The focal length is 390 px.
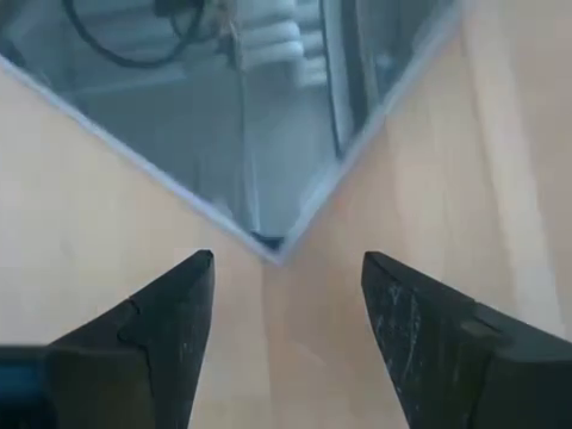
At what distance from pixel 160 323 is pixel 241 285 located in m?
0.061

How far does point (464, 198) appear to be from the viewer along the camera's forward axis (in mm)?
134

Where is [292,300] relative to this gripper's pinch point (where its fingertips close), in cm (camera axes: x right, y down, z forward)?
(0.1, 1.0, 1.9)

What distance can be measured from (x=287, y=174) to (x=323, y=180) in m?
0.012

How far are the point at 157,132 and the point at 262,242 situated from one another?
0.055 m

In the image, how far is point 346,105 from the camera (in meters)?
0.139

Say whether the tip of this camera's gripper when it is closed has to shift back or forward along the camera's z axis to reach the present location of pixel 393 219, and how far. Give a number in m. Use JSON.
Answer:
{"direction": "forward", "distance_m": 0.023}

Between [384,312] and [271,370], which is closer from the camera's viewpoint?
[384,312]

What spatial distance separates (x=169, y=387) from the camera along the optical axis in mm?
75

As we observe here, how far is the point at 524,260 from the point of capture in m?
0.131

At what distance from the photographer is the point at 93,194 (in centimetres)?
13.2

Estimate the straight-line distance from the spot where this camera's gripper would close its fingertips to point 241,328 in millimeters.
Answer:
30

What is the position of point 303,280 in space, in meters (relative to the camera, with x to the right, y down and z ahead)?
(0.005, 0.022, 0.129)

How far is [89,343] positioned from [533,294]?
0.429ft

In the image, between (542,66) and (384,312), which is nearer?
(384,312)

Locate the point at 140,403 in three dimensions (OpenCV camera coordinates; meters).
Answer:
(-0.024, 0.031, 0.061)

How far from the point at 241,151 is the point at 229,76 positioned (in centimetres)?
2.9

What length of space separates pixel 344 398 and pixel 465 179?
0.082 m

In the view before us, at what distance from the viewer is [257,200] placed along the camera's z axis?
13.3 centimetres

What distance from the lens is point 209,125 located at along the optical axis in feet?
0.449

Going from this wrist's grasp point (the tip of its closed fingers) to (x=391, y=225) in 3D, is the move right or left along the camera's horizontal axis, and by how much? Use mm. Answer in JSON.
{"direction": "right", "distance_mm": 34}

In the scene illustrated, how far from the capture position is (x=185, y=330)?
8.4 centimetres

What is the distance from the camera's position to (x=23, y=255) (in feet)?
0.421

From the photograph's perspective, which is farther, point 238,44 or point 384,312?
point 238,44

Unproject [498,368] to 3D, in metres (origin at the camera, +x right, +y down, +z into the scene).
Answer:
(0.031, 0.023, 0.059)
